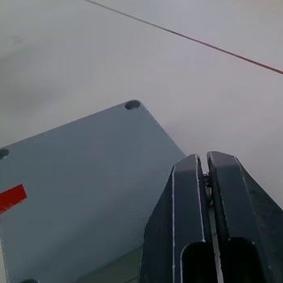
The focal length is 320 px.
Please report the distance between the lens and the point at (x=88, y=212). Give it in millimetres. It's 106 millimetres away.
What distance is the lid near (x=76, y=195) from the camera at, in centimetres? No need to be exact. That's 11 centimetres.
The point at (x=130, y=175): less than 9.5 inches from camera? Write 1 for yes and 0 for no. 1
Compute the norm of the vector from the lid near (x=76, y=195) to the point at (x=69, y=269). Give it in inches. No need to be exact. They're about 1 inch apart.
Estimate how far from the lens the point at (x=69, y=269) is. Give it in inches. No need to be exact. 4 inches.
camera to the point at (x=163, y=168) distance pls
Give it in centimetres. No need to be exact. Roughly 12 centimetres from the viewpoint.
